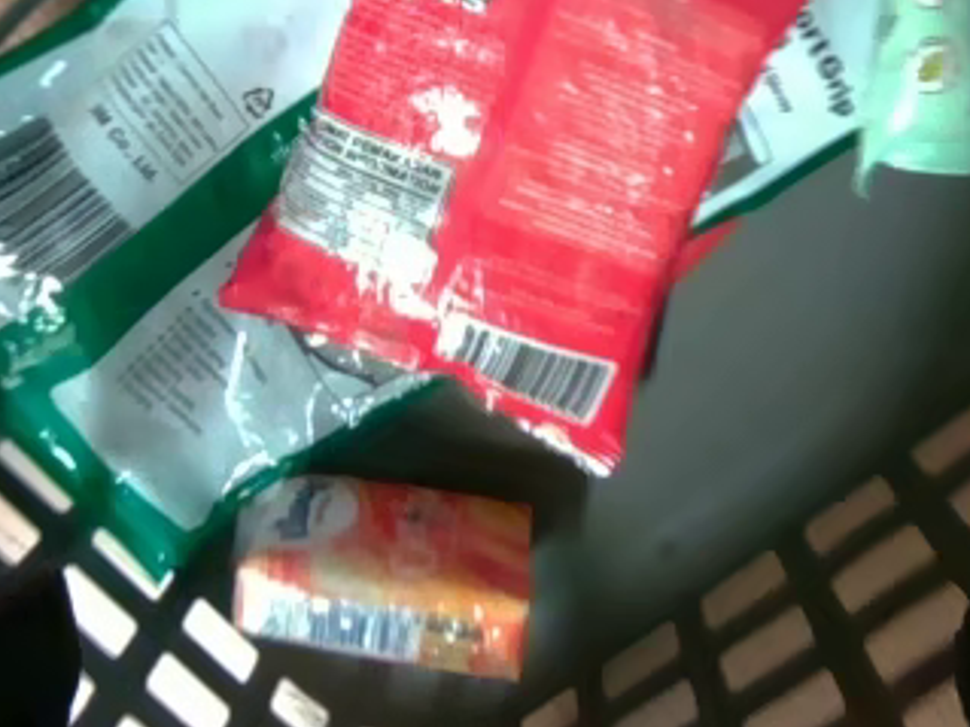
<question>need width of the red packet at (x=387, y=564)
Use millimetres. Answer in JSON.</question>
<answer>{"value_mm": 46}</answer>
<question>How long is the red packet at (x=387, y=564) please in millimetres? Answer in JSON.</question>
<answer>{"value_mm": 73}</answer>
